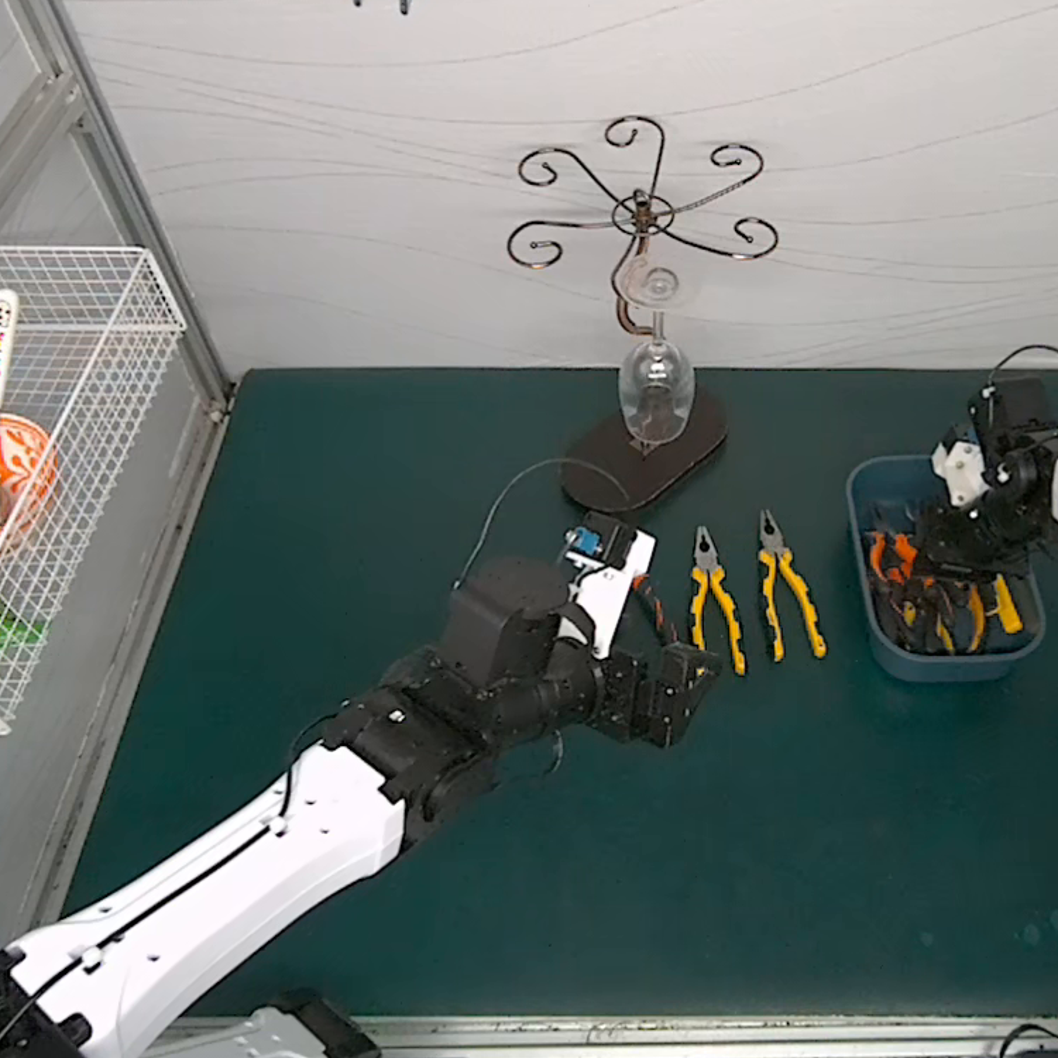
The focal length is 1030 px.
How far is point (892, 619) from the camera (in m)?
0.984
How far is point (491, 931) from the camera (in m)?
0.847
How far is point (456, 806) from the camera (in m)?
0.584
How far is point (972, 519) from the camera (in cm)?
88.2
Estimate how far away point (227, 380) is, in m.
1.265
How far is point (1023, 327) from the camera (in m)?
1.228
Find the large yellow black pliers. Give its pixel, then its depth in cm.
(775, 556), 106.2 cm
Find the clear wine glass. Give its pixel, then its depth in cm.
(656, 388), 99.4 cm
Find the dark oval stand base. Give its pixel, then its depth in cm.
(601, 469), 112.6 cm
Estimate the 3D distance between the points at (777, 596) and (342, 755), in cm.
56.8
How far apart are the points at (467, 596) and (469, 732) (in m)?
0.080
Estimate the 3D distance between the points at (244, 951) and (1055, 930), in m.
0.642
